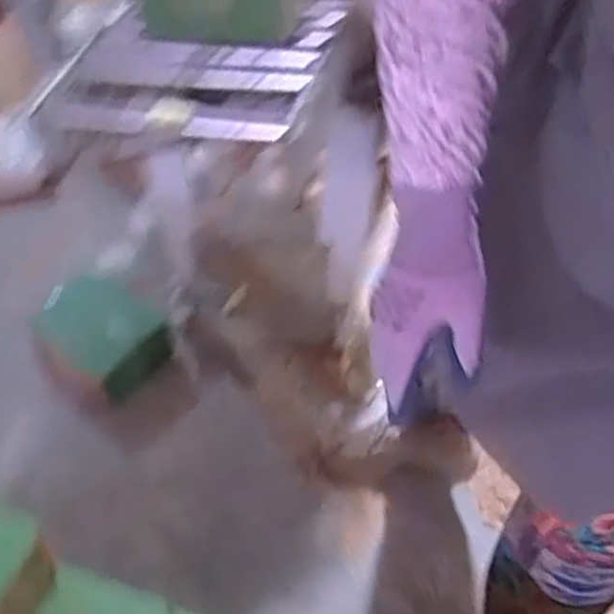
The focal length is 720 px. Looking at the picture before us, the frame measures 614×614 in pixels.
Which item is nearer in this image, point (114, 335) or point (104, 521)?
point (104, 521)

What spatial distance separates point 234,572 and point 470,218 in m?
0.797

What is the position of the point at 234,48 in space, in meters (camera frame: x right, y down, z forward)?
(-0.099, -0.315, 0.985)

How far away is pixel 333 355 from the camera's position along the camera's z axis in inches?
56.95

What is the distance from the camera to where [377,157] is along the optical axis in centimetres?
120.8

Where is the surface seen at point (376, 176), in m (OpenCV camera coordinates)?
(0.100, -0.193, 1.224)

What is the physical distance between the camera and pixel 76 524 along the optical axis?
1.147 m

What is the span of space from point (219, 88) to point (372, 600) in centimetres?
77.0

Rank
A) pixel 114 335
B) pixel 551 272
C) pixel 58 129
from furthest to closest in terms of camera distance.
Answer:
pixel 114 335, pixel 58 129, pixel 551 272

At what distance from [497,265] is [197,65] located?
20.63 inches

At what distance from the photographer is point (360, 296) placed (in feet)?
4.621

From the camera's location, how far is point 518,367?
648mm

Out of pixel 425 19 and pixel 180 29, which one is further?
pixel 180 29

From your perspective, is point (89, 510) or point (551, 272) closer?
point (551, 272)

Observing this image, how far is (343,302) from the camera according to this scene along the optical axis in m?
1.417

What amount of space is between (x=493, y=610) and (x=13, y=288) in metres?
1.321

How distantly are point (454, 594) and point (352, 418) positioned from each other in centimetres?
35.3

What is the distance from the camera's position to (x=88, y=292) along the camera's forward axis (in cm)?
147.9

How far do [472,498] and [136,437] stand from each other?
60.8 centimetres

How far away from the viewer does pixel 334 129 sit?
115.1 centimetres

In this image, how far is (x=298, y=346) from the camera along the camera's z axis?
1.471 m

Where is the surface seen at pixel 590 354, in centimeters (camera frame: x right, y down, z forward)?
(22.1, 4.4, 61.8)

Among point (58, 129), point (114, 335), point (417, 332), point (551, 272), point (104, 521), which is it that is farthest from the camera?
point (114, 335)
